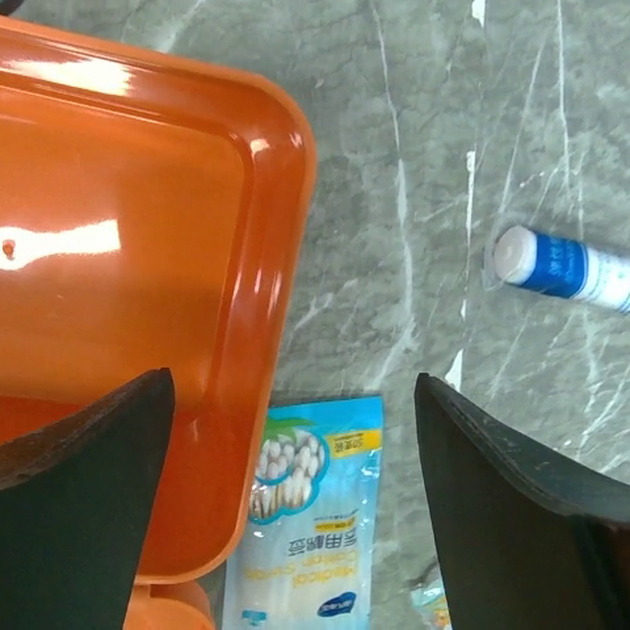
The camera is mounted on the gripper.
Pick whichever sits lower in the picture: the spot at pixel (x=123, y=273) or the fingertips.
the fingertips

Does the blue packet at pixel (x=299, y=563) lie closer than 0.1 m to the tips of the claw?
no

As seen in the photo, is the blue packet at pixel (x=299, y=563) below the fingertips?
yes

